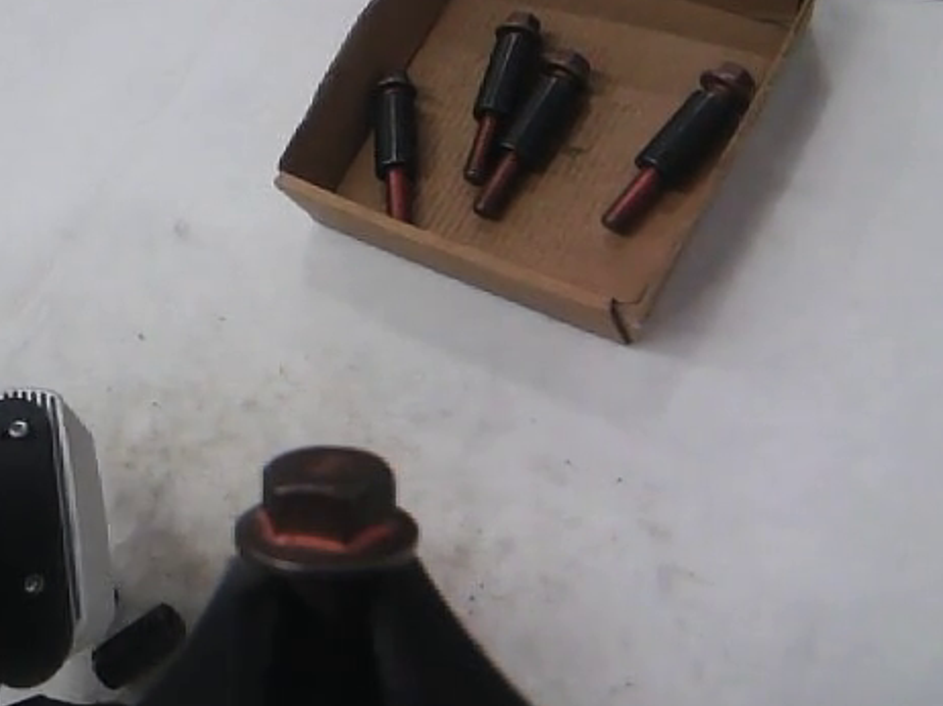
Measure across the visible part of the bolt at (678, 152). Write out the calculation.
Real size: about 7.4 cm
Opposite edges: (615, 231), (744, 70)
Size in the image = sqrt((744 - 615)^2 + (231 - 70)^2) = 206 px
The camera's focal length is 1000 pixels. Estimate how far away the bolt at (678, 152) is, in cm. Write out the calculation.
Distance from the camera = focal length * real size / size in the image = 1000 * 7.4 / 206 = 35.9 cm
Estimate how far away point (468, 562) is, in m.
0.362
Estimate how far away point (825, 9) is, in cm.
38.7
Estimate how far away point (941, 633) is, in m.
0.301
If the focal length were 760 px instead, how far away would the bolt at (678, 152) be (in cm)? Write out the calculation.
Distance from the camera = focal length * real size / size in the image = 760 * 7.4 / 206 = 27.3 cm
